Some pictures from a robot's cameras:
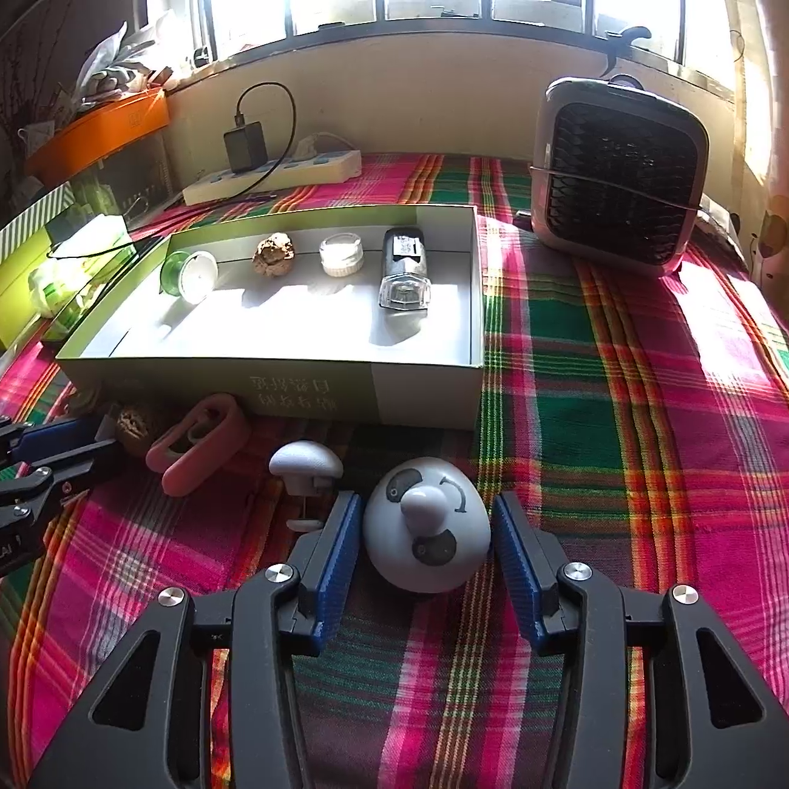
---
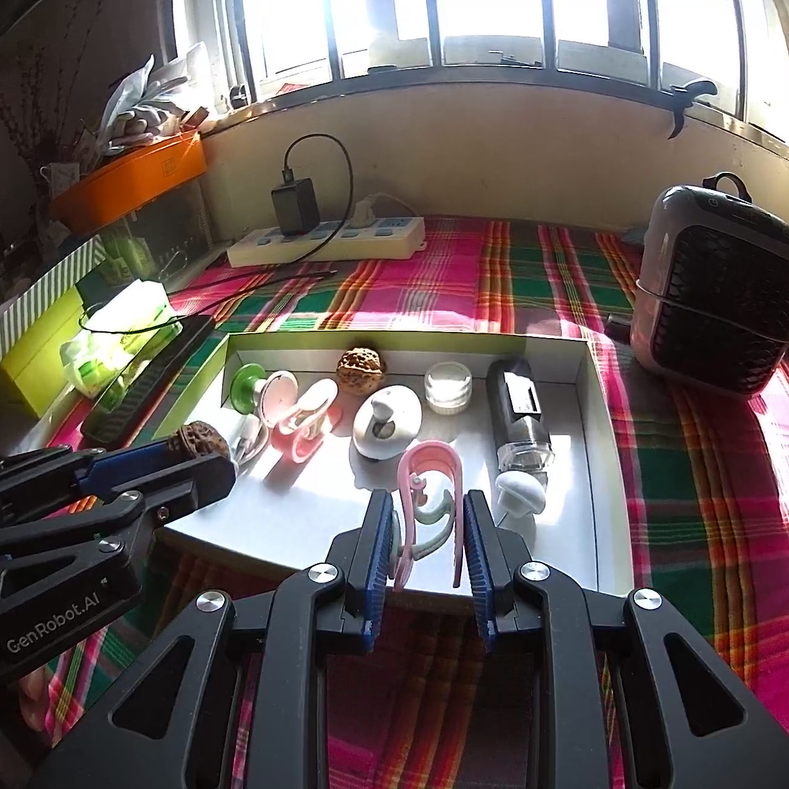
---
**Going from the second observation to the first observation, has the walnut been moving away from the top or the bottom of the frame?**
the bottom

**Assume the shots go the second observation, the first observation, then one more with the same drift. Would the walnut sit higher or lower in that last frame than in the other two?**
higher

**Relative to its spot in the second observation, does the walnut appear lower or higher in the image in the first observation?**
higher

